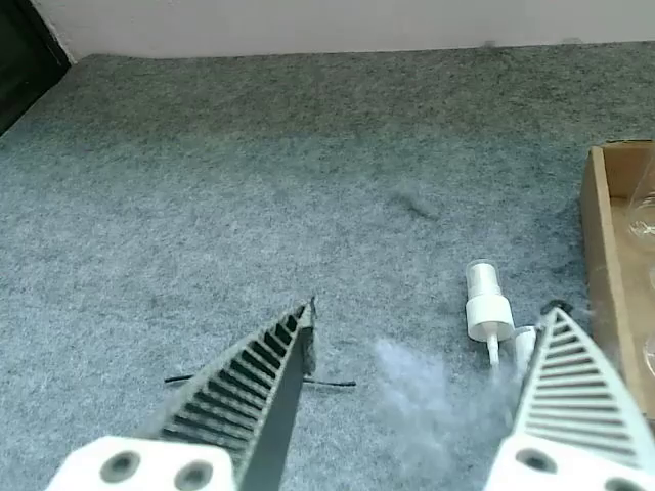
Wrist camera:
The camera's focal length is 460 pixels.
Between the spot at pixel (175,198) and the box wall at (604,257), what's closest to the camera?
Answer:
The box wall at (604,257).
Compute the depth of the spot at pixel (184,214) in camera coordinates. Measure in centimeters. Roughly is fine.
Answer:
34 cm.
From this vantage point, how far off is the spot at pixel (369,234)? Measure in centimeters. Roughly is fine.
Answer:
30 cm.
